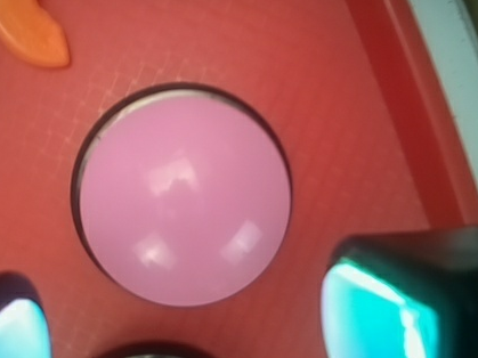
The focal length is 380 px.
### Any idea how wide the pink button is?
7 cm

